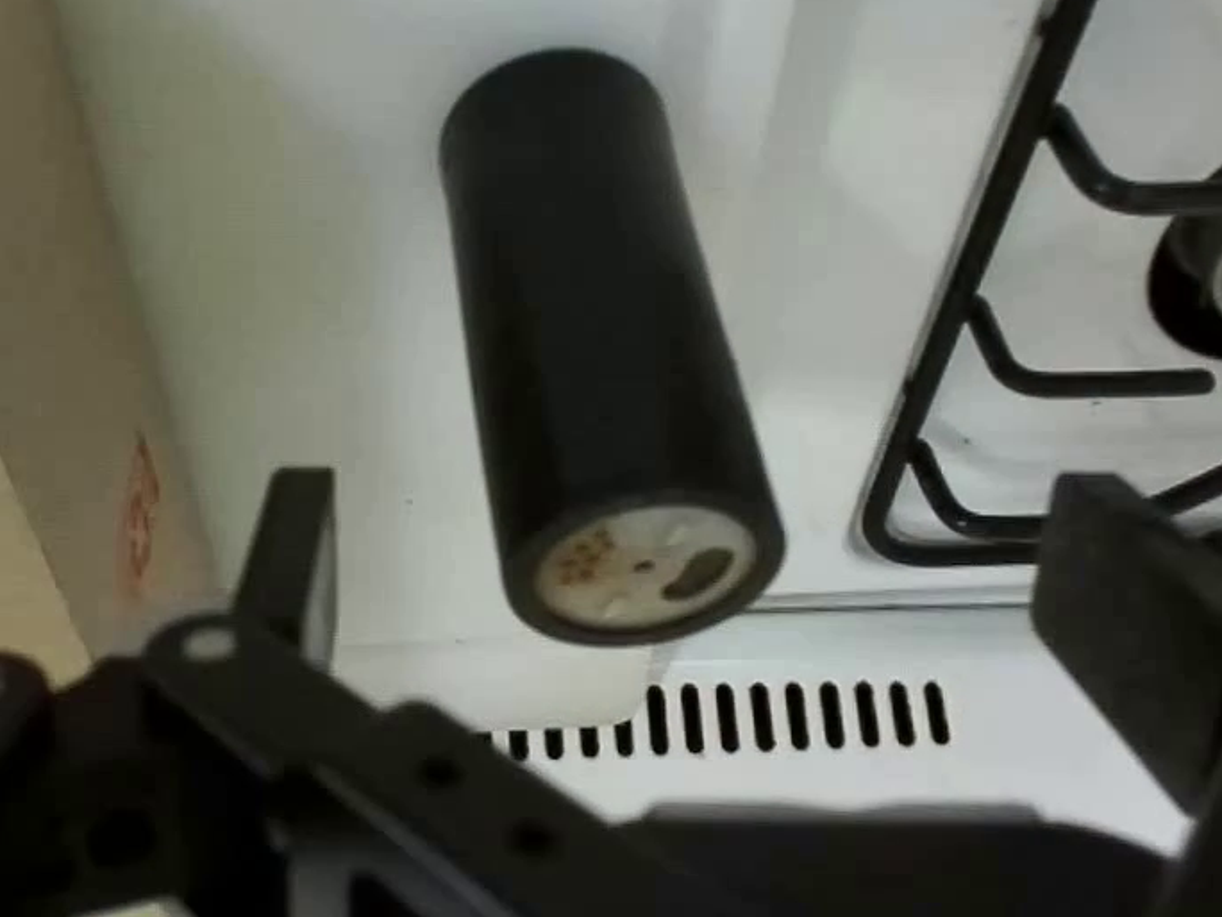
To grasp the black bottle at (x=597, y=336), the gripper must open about 36 mm.
